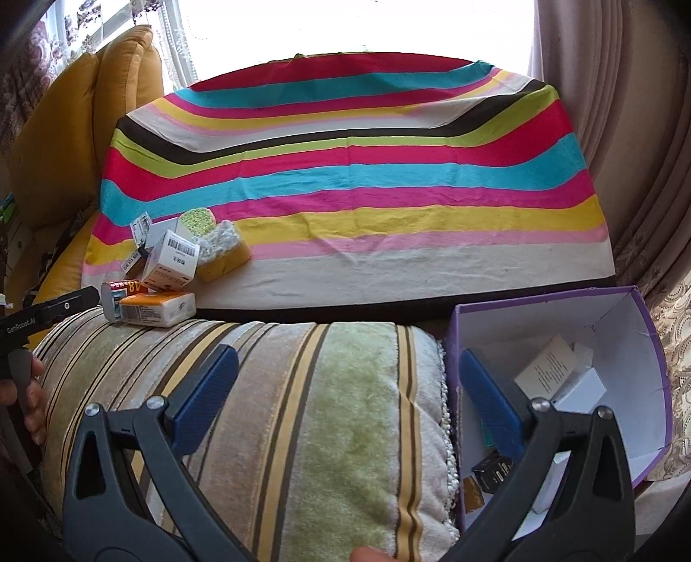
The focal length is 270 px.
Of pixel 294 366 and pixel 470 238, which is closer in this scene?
pixel 294 366

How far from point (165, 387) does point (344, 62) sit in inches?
27.57

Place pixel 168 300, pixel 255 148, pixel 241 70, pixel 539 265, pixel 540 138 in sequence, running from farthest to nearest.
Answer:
1. pixel 241 70
2. pixel 255 148
3. pixel 540 138
4. pixel 539 265
5. pixel 168 300

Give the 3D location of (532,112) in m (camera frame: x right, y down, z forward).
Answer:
(0.320, -0.275, 0.321)

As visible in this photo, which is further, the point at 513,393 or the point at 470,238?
the point at 470,238

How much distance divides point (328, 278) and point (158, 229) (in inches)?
7.93

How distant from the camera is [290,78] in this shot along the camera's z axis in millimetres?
524

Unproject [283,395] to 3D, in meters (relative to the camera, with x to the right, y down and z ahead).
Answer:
(-0.037, 0.071, 0.134)

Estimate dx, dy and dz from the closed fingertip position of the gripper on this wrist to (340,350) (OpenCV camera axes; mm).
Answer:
(-7, 17, 39)

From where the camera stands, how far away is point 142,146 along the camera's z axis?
37.9 cm

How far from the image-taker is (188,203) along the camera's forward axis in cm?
36.0

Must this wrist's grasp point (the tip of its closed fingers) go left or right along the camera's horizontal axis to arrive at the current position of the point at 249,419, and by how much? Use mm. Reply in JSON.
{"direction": "left", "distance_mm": 55}

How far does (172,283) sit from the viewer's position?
0.735ft

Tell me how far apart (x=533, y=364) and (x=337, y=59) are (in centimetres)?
71.3

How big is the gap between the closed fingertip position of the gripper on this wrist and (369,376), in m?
0.036

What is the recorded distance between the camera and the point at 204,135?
495mm

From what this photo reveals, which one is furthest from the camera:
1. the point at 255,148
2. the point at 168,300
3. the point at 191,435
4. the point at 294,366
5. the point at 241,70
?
the point at 241,70

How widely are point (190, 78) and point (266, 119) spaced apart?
16.40 inches

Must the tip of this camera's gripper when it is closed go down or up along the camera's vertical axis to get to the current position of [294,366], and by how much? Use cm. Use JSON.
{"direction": "down", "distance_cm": 2.3}

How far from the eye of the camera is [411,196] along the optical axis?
321mm

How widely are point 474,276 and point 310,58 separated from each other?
0.624 m

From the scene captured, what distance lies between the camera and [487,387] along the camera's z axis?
0.259 ft

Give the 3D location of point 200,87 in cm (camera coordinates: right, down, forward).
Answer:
(-40.9, -49.9, 51.7)

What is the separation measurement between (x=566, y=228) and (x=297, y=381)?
0.375 m

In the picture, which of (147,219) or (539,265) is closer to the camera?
(539,265)

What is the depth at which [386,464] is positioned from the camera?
0.340 feet

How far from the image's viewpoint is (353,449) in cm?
10.8
